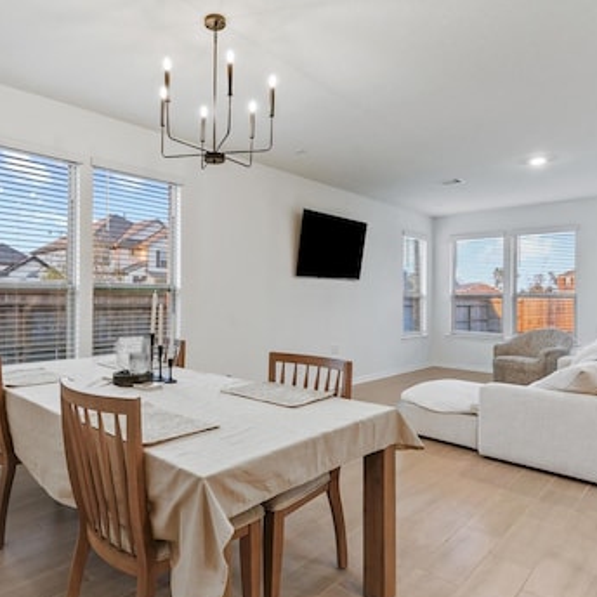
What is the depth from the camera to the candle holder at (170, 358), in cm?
244.9
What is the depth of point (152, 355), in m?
2.404
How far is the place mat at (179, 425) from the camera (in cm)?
158.9
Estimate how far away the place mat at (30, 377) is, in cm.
235.1
